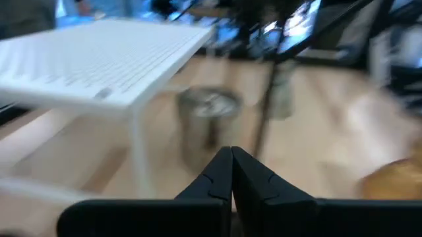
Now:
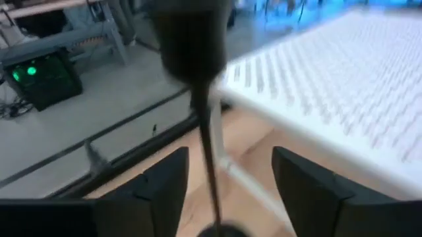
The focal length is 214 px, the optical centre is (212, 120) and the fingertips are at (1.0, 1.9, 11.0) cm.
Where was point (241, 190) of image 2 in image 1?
[14, 197]
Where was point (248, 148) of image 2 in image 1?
[26, 155]
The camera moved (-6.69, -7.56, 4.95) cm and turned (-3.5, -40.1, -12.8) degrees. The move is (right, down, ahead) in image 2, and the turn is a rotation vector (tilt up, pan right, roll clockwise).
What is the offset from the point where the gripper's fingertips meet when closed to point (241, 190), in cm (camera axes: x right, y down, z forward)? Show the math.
Match in image 1: (14, 197)
Lens distortion: small
Without the rotation = (14, 197) rotated by (3.5, 40.1, 12.8) degrees = (195, 145)
Parallax in x = 195 - 241 = -46 px
Pixels from centre = 195 - 212 = -17 px
Depth = (focal length × move right - pixels from centre × move ahead) / parallax = (214 × (-6.69) - (-17) × 4.95) / (-46) = (-1431.66 - (-84.15)) / (-46) = -1347.51 / (-46) = 29.3 cm
Right of the camera = (x - centre x) × depth / focal length = (241 - 212) × 29.3 / 214 = 4.0 cm
Down from the camera = (y - centre y) × depth / focal length = (190 - 120) × 29.3 / 214 = 9.6 cm
From the fingertips = (right, down, depth) - fingertips = (4.0, 9.6, 29.3) - (1.0, 1.9, 11.0) = (3.0, 7.7, 18.3) cm
Between the fingers? no
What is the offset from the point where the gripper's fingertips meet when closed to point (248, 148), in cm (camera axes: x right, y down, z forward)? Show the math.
Match in image 1: (26, 155)
Lens distortion: small
Without the rotation = (26, 155) rotated by (3.5, 40.1, 12.8) degrees = (207, 117)
Parallax in x = 207 - 248 = -41 px
Pixels from centre = 207 - 212 = -5 px
Depth = (focal length × move right - pixels from centre × move ahead) / parallax = (214 × (-6.69) - (-5) × 4.95) / (-41) = (-1431.66 - (-24.75)) / (-41) = -1406.91 / (-41) = 34.3 cm
Right of the camera = (x - centre x) × depth / focal length = (248 - 212) × 34.3 / 214 = 5.8 cm
Down from the camera = (y - centre y) × depth / focal length = (148 - 120) × 34.3 / 214 = 4.5 cm
From the fingertips = (right, down, depth) - fingertips = (5.8, 4.5, 34.3) - (1.0, 1.9, 11.0) = (4.8, 2.6, 23.3) cm
Between the fingers? no
